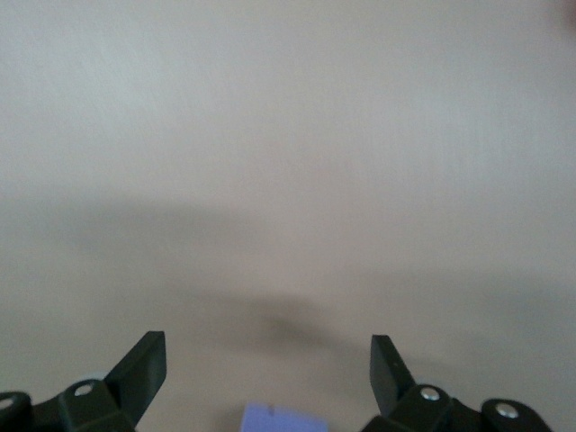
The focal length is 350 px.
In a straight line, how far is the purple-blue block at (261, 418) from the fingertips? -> About 10.3 cm from the purple-blue block at (261, 418).
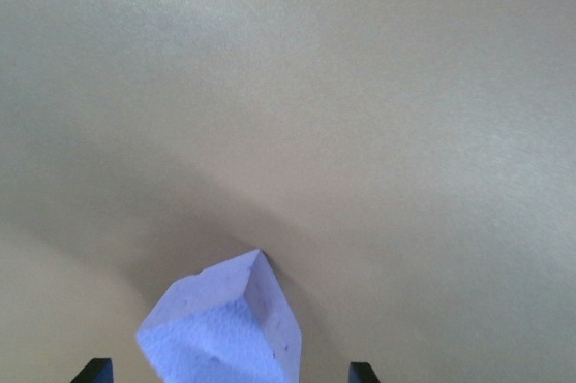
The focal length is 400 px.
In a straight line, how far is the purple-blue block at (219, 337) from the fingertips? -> About 2.2 cm from the purple-blue block at (219, 337).
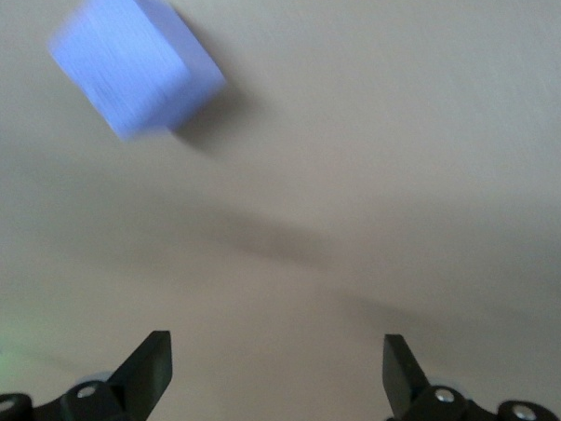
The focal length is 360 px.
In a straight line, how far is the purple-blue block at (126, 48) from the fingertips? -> About 17.3 cm from the purple-blue block at (126, 48).
